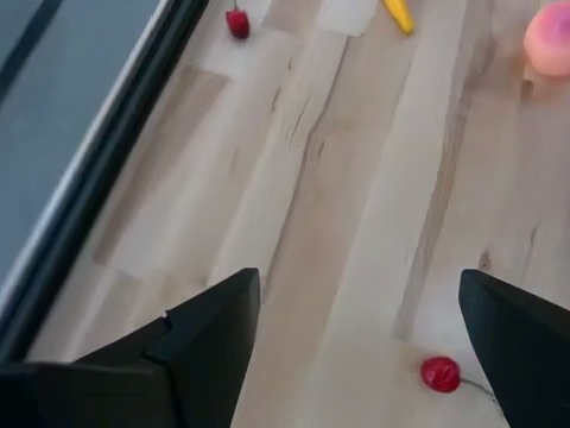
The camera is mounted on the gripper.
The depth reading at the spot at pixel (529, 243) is 10.0in.
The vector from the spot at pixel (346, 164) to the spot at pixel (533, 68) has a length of 6.8in.
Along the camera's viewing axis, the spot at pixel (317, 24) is 12.8in out.
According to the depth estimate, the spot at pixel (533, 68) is 11.4in from the camera.
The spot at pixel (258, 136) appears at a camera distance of 11.9in.
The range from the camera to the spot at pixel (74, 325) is 11.1in.
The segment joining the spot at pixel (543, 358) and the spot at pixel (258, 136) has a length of 10.3in.
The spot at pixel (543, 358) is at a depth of 2.6in.
